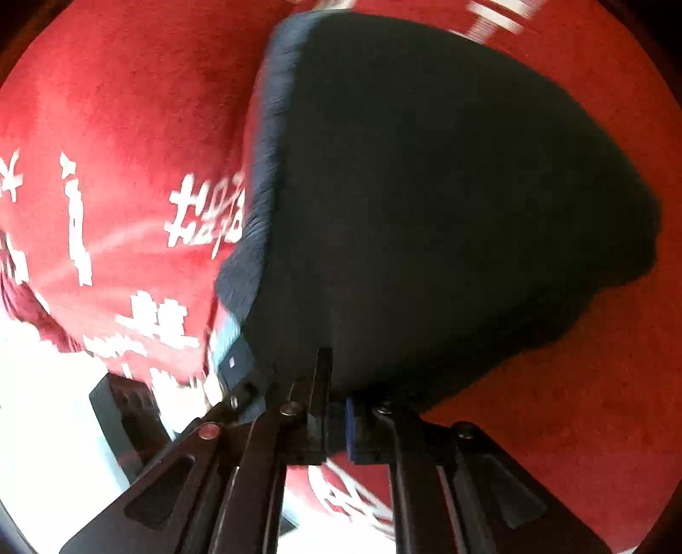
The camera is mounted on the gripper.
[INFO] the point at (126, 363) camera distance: 87cm
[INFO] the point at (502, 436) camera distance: 8cm
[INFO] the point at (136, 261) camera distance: 36cm
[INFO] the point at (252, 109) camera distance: 19cm
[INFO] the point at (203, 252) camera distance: 40cm
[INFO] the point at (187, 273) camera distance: 42cm
